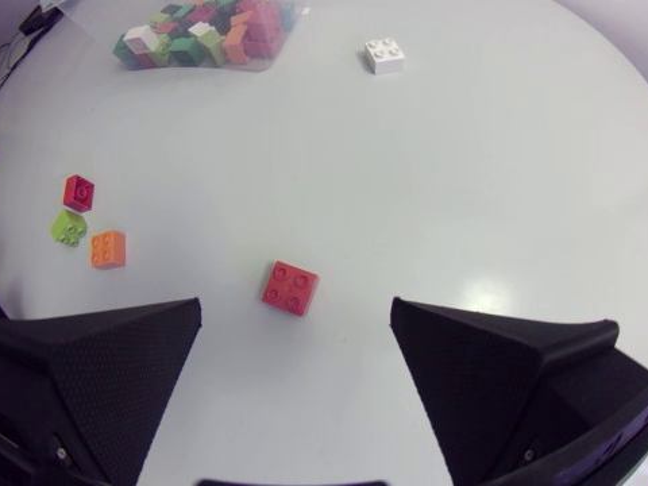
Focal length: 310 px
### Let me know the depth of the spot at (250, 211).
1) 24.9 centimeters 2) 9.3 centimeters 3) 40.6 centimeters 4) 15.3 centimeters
1

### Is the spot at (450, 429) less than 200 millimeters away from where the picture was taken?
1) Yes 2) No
1

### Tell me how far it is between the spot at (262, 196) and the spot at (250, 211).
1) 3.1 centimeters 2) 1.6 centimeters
2

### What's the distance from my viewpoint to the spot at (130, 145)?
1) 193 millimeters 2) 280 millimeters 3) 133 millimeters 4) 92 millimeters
2

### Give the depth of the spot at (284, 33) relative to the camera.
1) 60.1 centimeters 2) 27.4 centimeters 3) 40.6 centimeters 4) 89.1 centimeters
2

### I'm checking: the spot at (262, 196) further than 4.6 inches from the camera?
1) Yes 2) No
1

